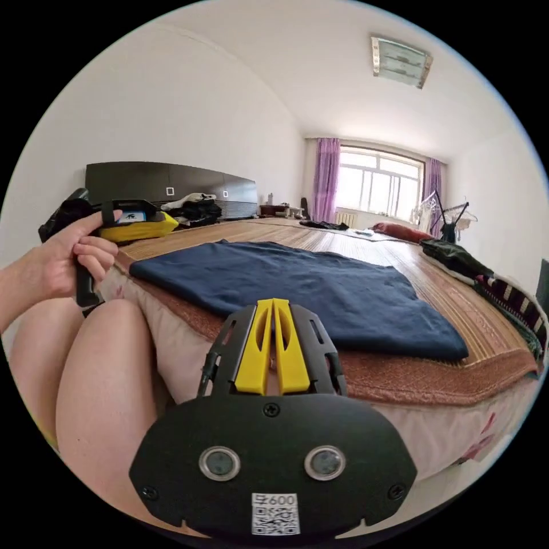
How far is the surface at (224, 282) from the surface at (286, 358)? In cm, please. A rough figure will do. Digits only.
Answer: 28
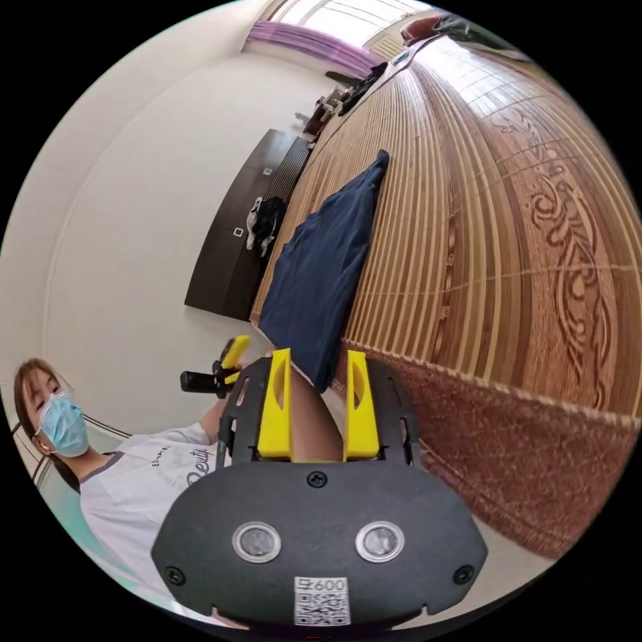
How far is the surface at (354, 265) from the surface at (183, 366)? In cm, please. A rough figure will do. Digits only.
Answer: 201
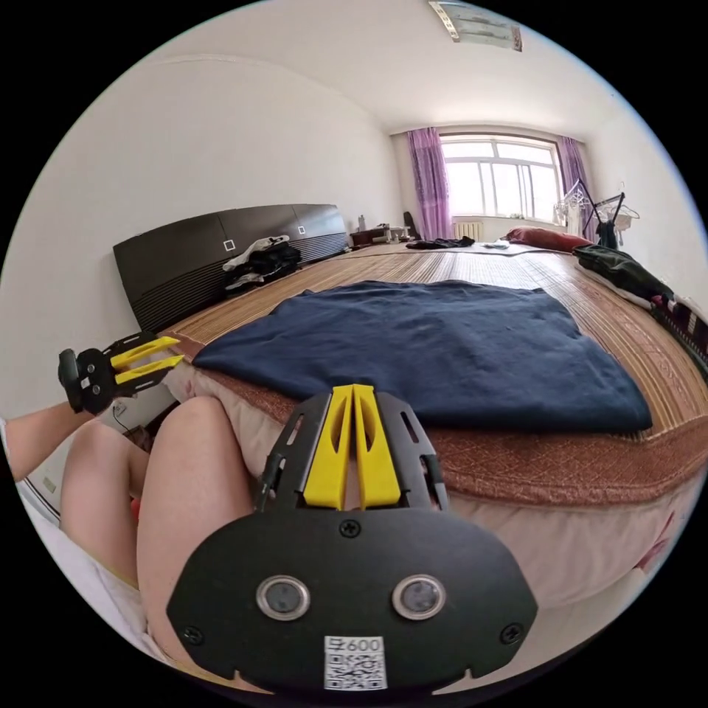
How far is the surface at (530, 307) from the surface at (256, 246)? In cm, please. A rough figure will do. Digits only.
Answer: 131
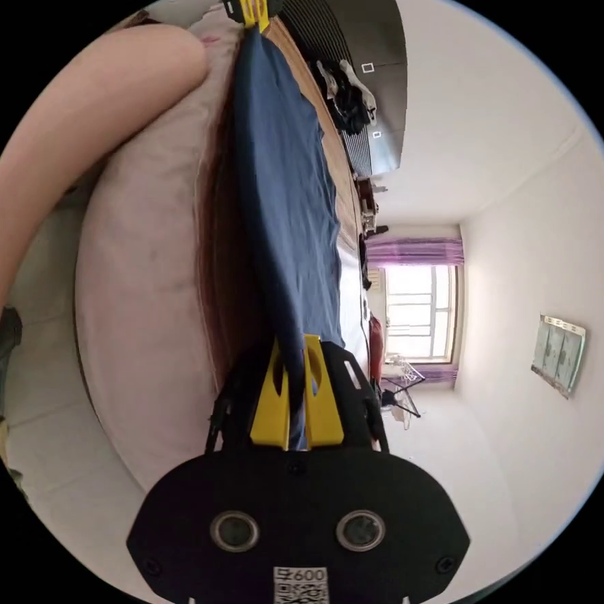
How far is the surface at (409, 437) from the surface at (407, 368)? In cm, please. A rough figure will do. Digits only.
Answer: 141
